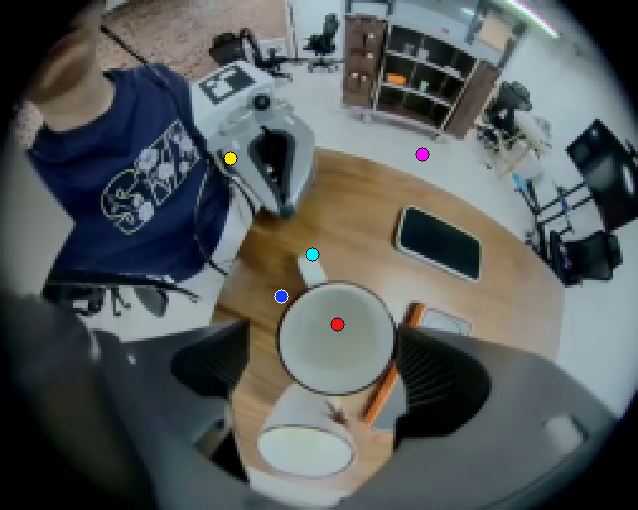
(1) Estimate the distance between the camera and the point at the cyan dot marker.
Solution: Estimated at 19.1 cm.
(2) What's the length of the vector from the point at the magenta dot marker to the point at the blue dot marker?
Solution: Around 175.3 cm, point to point.
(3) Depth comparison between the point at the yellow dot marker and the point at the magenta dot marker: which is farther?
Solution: The point at the magenta dot marker, by depth.
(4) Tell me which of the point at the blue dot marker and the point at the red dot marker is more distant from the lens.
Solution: The point at the blue dot marker, it's more distant.
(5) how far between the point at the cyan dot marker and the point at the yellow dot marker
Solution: That's roughly 14.0 cm.
